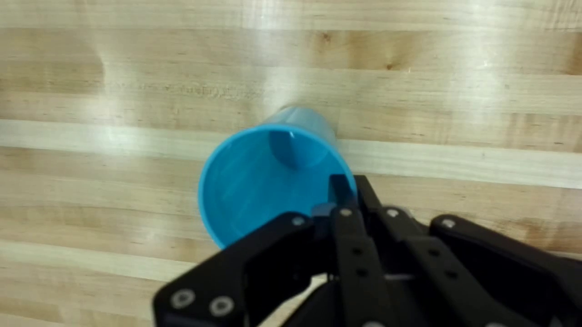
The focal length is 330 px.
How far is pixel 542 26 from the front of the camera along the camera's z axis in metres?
0.21

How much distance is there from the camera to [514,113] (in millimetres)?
234

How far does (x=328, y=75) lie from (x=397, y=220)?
5.95 inches

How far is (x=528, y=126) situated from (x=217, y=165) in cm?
21.6

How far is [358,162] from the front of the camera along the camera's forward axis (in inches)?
10.37

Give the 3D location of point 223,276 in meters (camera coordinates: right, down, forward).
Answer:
(-0.019, 0.031, 0.090)

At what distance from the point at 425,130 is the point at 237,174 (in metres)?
0.14

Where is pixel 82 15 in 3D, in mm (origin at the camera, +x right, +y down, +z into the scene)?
(-164, -116, 262)

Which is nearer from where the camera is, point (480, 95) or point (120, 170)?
point (480, 95)

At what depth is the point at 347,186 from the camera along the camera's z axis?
0.15 metres

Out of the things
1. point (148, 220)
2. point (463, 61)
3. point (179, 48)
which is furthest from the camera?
point (148, 220)

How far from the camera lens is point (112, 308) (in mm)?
359

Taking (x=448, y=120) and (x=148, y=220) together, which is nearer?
(x=448, y=120)

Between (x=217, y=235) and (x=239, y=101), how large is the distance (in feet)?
0.42

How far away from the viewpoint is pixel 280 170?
25.7cm

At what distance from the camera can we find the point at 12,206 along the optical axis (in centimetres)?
34.0

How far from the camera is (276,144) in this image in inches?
10.41

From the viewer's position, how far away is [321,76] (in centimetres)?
24.7

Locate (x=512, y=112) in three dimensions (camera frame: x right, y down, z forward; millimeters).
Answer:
(155, -36, 234)

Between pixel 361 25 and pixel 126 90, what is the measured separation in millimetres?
193

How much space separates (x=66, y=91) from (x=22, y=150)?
0.08 m

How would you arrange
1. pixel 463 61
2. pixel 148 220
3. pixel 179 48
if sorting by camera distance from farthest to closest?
pixel 148 220
pixel 179 48
pixel 463 61

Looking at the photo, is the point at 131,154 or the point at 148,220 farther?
the point at 148,220
